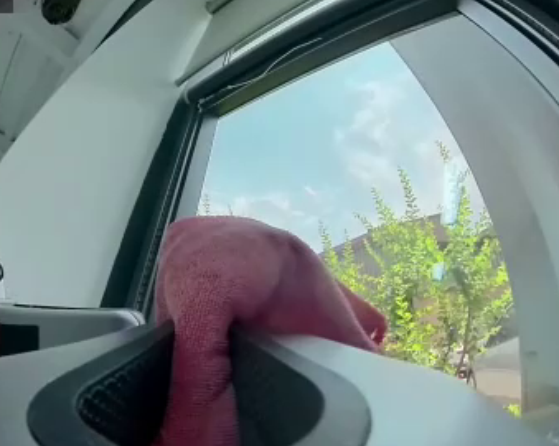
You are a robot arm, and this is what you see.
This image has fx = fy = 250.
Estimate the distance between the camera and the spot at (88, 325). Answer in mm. The distance between the lens and the spot at (88, 325) is 98 mm.
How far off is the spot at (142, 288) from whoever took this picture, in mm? The camera is separated from the spot at (142, 288) by 353 mm.
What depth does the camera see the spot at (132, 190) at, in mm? The camera sees the spot at (132, 190) at a depth of 412 mm.
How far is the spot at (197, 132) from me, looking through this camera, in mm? Measured from the camera, the spot at (197, 132) is 557 mm away.
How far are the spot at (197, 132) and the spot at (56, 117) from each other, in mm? The real-world distance between the spot at (197, 132) and the spot at (56, 117) is approximately 325 mm.
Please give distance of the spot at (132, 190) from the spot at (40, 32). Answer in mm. The 3D distance between the spot at (132, 190) and the spot at (40, 32) comes to 1723 mm.
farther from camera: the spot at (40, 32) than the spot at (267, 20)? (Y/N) Y.
